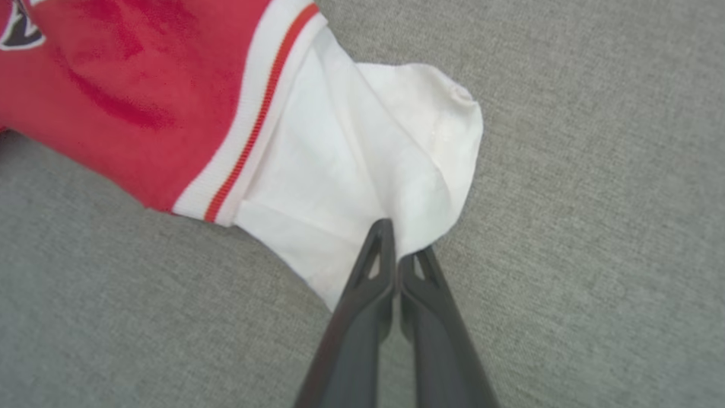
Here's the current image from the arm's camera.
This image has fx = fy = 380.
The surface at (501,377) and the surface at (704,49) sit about 15 centimetres from each other.
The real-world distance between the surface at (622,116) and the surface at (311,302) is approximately 13 centimetres.
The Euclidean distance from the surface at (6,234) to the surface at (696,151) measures 26 centimetres.
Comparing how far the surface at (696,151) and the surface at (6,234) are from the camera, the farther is the surface at (6,234).
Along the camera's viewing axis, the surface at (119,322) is 14 centimetres out.
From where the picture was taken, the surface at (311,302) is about 13 centimetres away.
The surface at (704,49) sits 13 centimetres from the camera.
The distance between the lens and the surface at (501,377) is 12 centimetres.
